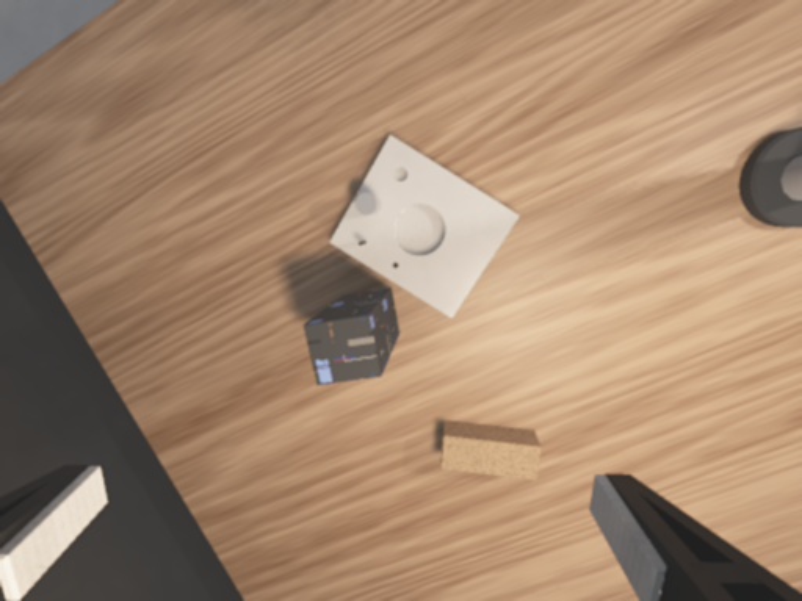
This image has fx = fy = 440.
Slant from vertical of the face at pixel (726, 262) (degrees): 90
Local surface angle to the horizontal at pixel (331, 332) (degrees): 0
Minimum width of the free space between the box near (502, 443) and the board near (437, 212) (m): 0.121
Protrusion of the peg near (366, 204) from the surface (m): 0.028
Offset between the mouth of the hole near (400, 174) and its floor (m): 0.007
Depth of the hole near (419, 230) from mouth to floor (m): 0.012
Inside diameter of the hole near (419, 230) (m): 0.052
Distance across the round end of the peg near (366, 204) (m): 0.021
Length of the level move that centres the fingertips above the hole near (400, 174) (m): 0.099
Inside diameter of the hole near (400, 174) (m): 0.014
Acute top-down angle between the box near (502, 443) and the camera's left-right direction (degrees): 4
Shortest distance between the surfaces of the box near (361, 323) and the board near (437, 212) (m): 0.008
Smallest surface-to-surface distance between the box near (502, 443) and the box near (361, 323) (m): 0.112
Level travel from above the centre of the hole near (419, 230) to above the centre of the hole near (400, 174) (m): 0.058
